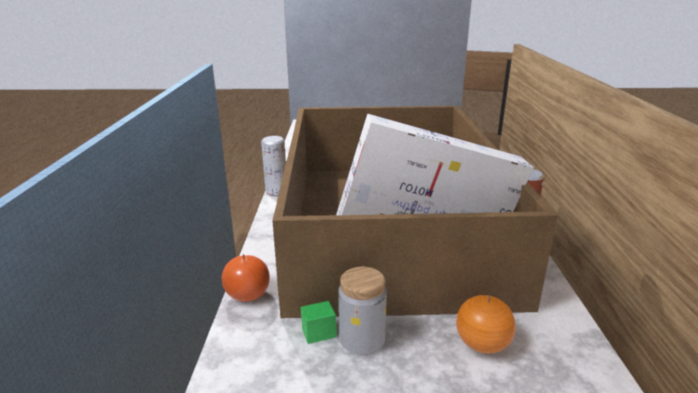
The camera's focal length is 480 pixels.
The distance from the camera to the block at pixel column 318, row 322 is 0.677 meters.
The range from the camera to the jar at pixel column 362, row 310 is 0.630 meters.
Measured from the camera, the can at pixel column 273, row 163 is 1.097 meters away.
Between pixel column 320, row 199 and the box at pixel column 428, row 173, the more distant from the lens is pixel column 320, row 199.
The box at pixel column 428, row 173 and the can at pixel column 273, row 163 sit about 0.452 meters from each other.
